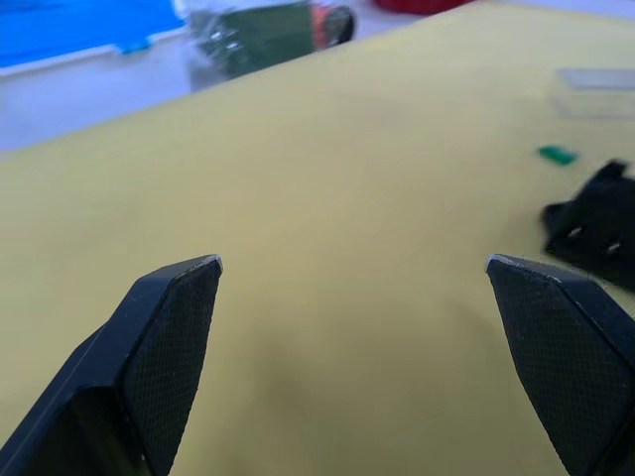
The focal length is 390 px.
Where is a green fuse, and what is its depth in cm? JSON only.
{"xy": [557, 153], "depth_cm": 23.8}
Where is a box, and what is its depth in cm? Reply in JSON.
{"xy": [592, 230], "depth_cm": 16.1}
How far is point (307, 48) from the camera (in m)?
0.427
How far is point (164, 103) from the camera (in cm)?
35.7
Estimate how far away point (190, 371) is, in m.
0.080
